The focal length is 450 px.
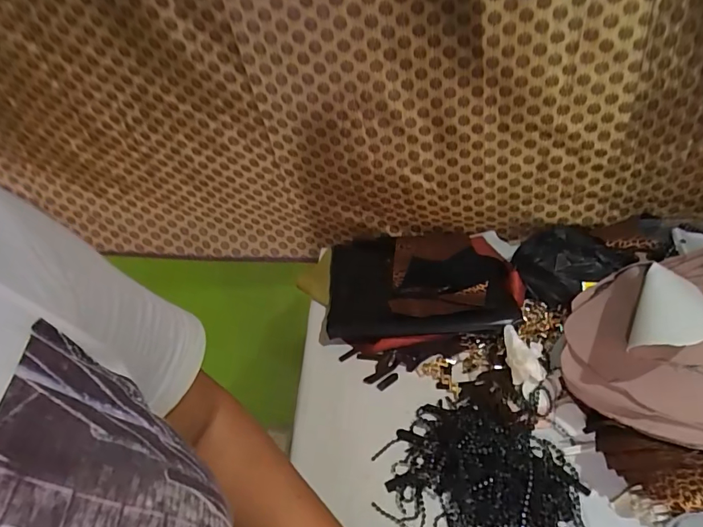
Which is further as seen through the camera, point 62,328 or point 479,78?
point 479,78

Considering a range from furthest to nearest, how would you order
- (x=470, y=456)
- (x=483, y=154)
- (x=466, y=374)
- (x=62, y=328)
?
(x=483, y=154)
(x=466, y=374)
(x=470, y=456)
(x=62, y=328)

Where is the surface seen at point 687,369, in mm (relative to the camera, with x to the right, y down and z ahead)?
(314, 99, 420)

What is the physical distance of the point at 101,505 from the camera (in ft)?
0.530

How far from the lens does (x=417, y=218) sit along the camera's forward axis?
2.470 ft

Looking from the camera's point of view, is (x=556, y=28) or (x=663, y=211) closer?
(x=556, y=28)

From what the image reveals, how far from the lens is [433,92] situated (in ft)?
1.956

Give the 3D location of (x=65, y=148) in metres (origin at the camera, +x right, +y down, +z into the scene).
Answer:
(-0.464, -0.186, 0.730)

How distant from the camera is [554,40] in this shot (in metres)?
0.502

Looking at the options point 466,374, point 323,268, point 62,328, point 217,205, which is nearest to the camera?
point 62,328

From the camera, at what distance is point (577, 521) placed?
0.423m

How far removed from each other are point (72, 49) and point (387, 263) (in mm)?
523

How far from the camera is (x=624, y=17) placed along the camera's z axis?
1.577 ft

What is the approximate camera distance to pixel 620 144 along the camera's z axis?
588mm

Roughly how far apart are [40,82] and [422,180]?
1.870 feet

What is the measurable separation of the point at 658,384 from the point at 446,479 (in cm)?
22.3

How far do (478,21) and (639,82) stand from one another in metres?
0.205

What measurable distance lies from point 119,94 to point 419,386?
58.2 cm

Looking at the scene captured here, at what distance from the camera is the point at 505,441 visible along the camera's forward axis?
1.533 feet

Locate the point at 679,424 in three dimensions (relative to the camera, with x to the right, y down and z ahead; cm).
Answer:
(29.9, 14.7, 40.9)

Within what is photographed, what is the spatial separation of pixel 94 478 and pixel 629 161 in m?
0.678

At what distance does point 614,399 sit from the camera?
44.5cm
